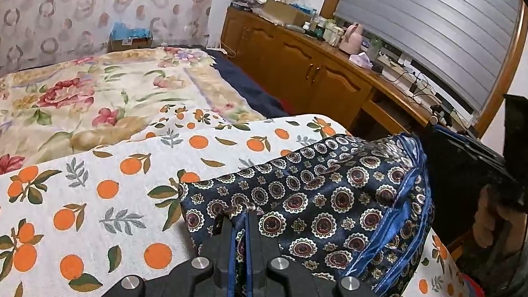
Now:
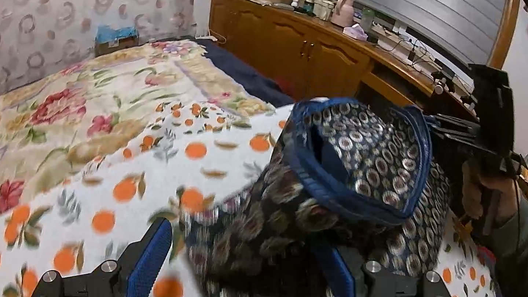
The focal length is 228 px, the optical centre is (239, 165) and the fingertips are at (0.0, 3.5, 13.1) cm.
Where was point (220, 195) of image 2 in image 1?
[216, 175]
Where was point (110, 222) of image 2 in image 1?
[113, 190]
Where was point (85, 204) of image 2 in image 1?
[93, 172]
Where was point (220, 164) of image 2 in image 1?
[219, 156]
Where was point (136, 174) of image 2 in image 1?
[143, 153]
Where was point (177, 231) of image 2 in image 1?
[173, 205]
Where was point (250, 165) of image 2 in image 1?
[245, 161]
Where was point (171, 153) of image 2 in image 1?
[176, 141]
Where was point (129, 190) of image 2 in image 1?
[135, 166]
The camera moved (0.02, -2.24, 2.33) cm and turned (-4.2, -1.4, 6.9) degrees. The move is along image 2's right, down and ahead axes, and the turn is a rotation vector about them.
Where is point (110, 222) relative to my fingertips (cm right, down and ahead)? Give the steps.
Match in image 1: (113, 190)
Lens distortion: too large to triangulate
Depth ≈ 14.8 cm
Right of the camera ≈ -9.8 cm
Down from the camera ≈ 4.3 cm
Offset = (right, down, depth) − fingertips = (-9.8, 4.3, 14.8) − (0.0, 3.5, 13.1) = (-9.8, 0.8, 1.7) cm
Would the fingertips close on that exact spot? no
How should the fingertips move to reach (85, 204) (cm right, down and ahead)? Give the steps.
Match in image 1: (93, 172)
Lens distortion: too large to triangulate
Depth ≈ 15.2 cm
Right of the camera ≈ -12.5 cm
Down from the camera ≈ 3.2 cm
Offset = (right, down, depth) − fingertips = (-12.5, 3.2, 15.2) − (0.0, 3.5, 13.1) = (-12.5, -0.3, 2.1) cm
Would the fingertips close on that exact spot? no
